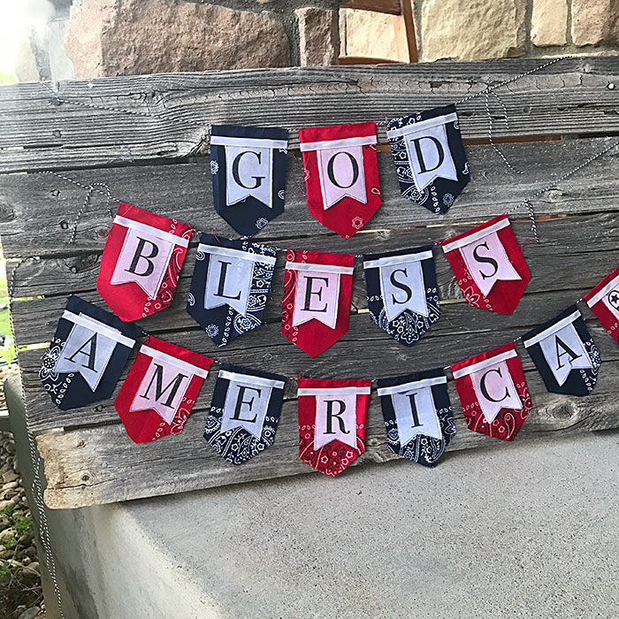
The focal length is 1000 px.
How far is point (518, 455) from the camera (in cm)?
157.1
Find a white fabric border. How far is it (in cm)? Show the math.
Location: (236, 254)
Edges: (198, 247), (275, 260)
Apparent span = √((275 - 198)² + (260 - 247)²) = 78 px
Actual span ≈ 11.3 cm
Distance from the camera = focal length × actual span / apparent span = 1000 × 11.3 / 78 = 144.9 cm
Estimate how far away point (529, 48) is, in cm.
194.5
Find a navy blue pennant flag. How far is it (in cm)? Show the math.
Location: (86, 355)
Edges: (59, 408), (107, 312)
Apparent span = √((107 - 59)² + (408 - 312)²) = 107 px
Actual span ≈ 15.2 cm
Distance from the camera = focal length × actual span / apparent span = 1000 × 15.2 / 107 = 142.1 cm
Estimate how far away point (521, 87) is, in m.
1.518
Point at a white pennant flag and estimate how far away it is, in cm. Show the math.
Location: (144, 255)
Edges: (140, 286), (149, 225)
Apparent span = √((149 - 140)² + (286 - 225)²) = 62 px
Actual span ≈ 8.8 cm
Distance from the camera = focal length × actual span / apparent span = 1000 × 8.8 / 62 = 141.9 cm
